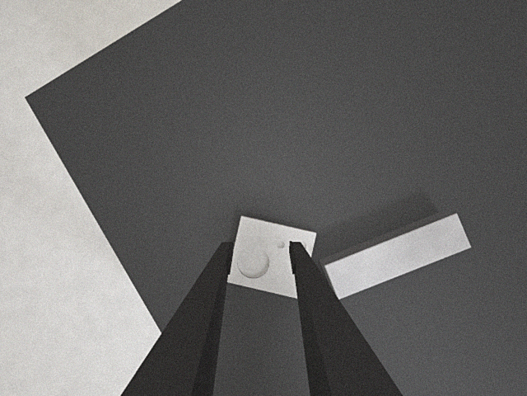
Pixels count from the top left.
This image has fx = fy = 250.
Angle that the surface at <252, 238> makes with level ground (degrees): 0
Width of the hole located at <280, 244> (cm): 0.9
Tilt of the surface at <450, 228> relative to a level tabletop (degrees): 0
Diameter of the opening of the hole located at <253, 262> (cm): 3.8
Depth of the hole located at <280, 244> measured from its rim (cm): 0.3
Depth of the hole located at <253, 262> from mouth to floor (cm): 0.4
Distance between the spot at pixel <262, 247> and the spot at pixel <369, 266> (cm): 12.0
